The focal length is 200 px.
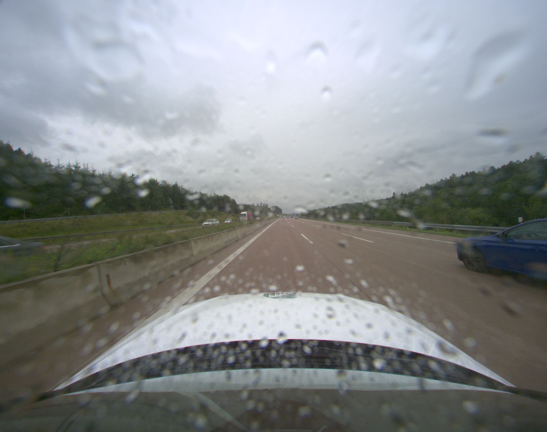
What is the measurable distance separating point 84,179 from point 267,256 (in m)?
49.6

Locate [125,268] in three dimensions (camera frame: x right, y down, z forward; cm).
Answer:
(-294, 102, 395)

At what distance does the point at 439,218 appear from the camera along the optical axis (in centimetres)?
5488

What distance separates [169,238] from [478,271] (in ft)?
27.5

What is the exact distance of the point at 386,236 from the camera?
14.2m

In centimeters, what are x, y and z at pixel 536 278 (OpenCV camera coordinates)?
(525, 128, 414)

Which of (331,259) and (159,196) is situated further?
(159,196)

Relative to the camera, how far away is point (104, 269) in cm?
353

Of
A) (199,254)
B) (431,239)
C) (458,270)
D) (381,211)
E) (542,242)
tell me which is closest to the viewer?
(542,242)

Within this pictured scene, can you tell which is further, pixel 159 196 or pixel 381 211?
pixel 381 211

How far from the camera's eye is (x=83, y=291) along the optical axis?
3.09 meters

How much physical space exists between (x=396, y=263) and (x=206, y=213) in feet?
257

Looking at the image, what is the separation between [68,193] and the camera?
37045 mm

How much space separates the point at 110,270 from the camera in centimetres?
362

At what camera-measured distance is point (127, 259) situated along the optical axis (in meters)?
4.06

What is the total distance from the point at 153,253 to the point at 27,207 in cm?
4186

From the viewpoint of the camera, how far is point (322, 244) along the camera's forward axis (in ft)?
35.3

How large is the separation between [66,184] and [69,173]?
7.99 m

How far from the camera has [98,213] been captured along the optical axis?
39036 mm

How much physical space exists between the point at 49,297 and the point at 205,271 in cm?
319

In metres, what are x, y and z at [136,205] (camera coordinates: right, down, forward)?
(-36.68, -2.35, 53.25)

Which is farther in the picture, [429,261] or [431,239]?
[431,239]

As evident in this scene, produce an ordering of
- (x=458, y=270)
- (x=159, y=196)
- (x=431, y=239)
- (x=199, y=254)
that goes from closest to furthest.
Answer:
(x=458, y=270)
(x=199, y=254)
(x=431, y=239)
(x=159, y=196)
